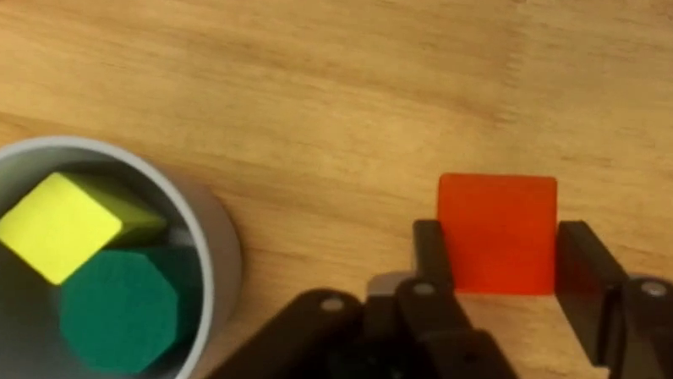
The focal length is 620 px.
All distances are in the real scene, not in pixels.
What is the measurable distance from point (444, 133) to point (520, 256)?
0.073m

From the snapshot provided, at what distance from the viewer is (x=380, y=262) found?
0.229m

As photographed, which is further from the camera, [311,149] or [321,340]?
[311,149]

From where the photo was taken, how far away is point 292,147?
23.2cm

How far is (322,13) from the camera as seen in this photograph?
229mm

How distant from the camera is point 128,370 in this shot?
19.5 centimetres

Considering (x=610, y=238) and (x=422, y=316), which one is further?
(x=610, y=238)

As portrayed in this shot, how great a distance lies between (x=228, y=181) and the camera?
0.235 metres

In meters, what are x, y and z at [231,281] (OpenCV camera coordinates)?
(-0.034, 0.030, 0.206)

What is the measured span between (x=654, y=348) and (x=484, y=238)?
0.072 metres

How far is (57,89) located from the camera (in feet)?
0.790

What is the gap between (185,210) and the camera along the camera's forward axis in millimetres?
177

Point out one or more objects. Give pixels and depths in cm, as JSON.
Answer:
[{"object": "yellow block", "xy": [59, 228], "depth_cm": 20.0}]

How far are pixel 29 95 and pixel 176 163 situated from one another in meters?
0.061

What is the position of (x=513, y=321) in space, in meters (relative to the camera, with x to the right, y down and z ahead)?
(0.065, 0.049, 0.224)

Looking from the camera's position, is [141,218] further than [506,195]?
Yes

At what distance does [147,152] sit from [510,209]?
0.138 metres

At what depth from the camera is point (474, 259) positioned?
165 millimetres
